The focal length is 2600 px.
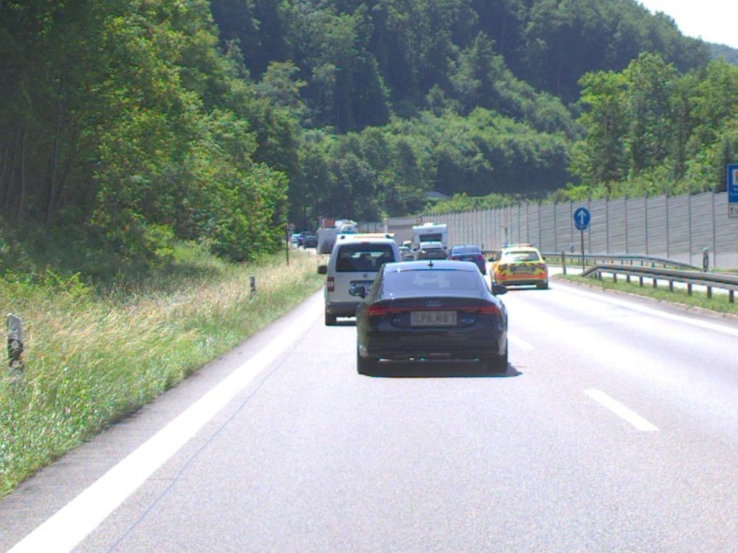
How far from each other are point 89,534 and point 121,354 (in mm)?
10111

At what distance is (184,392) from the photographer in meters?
28.4

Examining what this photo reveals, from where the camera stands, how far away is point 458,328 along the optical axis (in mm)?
31155

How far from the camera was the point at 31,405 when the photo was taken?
1930 cm

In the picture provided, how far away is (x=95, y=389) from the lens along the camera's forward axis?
70.3 feet

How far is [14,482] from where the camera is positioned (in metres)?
16.3

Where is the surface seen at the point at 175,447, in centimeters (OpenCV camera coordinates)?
(-151, 133, 2033)

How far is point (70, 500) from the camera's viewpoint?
52.9 ft

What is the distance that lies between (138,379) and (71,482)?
6.25 metres

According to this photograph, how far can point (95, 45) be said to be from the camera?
79.7m

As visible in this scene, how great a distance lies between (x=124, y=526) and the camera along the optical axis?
14.5 metres

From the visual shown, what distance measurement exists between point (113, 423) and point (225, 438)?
1.04 m

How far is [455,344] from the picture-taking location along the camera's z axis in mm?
31127

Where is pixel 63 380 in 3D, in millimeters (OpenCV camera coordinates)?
(-2626, 887, 22409)

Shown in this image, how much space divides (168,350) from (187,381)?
42cm

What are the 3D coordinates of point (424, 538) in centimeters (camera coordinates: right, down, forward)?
(30, 140, 1397)
